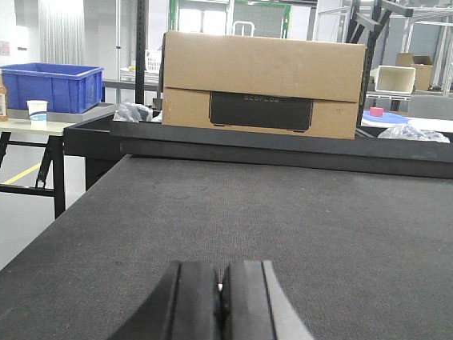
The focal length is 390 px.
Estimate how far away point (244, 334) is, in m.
0.081
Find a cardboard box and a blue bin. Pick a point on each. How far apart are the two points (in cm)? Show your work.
Cardboard box: pixel (237, 83), depth ~ 93.6 cm
Blue bin: pixel (70, 88), depth ~ 148.5 cm
Gap in the image plane ~ 59.8 cm
Depth gap = 148.5 - 93.6 = 54.9 cm
Total distance = sqrt(gap in the image plane**2 + depth gap**2) = sqrt(59.8**2 + 54.9**2) = 81.2 cm
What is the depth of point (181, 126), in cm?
90.3
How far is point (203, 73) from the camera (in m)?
0.941
